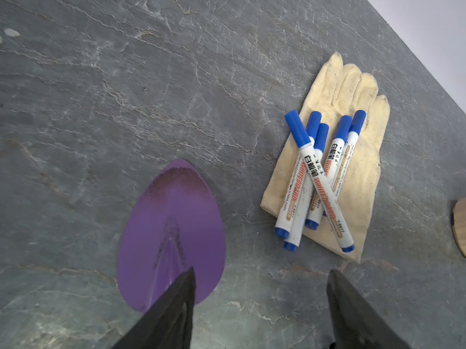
Question: After spinning the image a full circle, would the glove @ (351, 87) lie right or left of centre?
Answer: Right

Question: Which side of the glove @ (351, 87), right or left from the camera's view, can a gripper come in from sideways with no risk of bumping the trowel @ (172, 229)?
Answer: Right

Question: If a grayscale depth render shows close things white and distant things black, which would be blacker, the glove @ (351, 87) or the trowel @ (172, 229)?
Answer: The glove

Question: If a function returns true when its first argument is nearer the camera, does `check(the trowel @ (172, 229), the glove @ (351, 87))` return true?
Answer: Yes

